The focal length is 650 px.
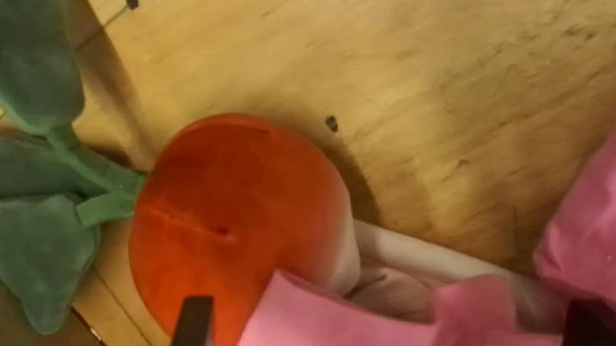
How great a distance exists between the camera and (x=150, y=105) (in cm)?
25.7

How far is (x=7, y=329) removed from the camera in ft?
0.94

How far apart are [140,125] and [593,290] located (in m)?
0.18

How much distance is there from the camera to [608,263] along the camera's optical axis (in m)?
0.22

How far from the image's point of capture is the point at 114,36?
0.823 ft

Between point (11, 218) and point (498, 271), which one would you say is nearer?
point (498, 271)

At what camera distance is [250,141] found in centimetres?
19.7

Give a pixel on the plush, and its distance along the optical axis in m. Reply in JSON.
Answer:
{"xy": [233, 214], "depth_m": 0.189}

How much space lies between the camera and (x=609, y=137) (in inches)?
8.23

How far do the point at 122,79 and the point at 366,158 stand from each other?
101 millimetres

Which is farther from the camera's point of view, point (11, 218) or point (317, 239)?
point (11, 218)

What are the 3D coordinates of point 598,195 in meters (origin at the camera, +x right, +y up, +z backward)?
(0.090, -0.007, -0.209)

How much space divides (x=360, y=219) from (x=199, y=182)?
0.08 meters

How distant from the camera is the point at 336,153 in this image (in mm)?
240

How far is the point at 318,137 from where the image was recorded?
0.24 metres

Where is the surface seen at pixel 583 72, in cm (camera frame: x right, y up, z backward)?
(8.3, 3.0, -20.6)

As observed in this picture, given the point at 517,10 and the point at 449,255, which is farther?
the point at 449,255

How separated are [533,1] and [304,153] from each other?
0.08 meters
